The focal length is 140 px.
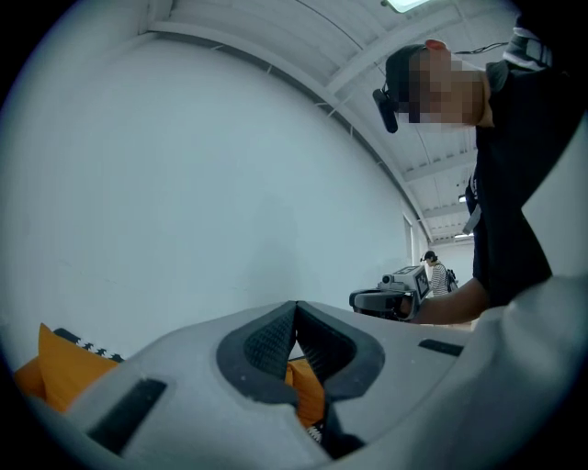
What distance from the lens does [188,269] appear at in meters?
0.42

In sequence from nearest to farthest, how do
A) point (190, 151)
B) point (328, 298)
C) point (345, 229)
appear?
point (190, 151)
point (328, 298)
point (345, 229)

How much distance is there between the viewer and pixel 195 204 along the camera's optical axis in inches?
18.40

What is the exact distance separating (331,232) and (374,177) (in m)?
1.11

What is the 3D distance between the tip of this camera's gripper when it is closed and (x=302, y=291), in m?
0.59

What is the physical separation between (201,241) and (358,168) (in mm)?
1411

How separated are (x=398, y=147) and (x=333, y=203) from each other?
4.899 feet

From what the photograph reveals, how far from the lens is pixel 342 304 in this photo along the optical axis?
79.6 cm

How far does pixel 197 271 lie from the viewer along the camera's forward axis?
43.8cm

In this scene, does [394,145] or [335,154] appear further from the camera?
[394,145]

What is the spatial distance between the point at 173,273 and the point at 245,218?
0.35m

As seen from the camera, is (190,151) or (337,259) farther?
(337,259)

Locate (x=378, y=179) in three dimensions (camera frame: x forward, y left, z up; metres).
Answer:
(1.457, -1.013, 0.679)

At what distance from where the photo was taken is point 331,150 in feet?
3.28

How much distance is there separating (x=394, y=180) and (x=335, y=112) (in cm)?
143.6

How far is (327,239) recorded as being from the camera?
0.81 m

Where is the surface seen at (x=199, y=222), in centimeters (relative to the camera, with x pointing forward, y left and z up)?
(46.9, 36.1, 5.0)

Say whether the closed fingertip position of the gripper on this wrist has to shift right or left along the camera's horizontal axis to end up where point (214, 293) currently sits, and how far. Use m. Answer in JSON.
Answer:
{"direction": "left", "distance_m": 0.307}

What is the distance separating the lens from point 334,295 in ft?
2.53

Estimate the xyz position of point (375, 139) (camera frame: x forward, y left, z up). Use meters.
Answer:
(1.210, -0.890, 1.062)

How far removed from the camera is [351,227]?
0.96m

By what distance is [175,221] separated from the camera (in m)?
0.42

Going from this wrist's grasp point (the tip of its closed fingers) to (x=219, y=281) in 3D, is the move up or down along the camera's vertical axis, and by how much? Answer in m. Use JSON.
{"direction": "down", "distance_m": 0.121}

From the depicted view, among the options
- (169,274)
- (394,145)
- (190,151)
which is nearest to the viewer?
(169,274)

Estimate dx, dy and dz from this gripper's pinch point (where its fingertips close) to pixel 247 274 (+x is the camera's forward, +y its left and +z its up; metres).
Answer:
(0.424, 0.197, -0.107)

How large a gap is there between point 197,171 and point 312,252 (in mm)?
670

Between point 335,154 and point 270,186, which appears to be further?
point 335,154
